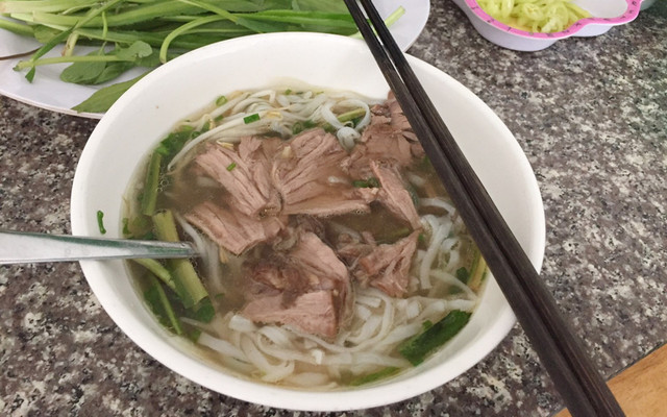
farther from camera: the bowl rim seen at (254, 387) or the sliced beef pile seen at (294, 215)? sliced beef pile
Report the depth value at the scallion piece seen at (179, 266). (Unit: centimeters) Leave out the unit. 30.9
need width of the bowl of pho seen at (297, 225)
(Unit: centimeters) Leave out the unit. 20.8
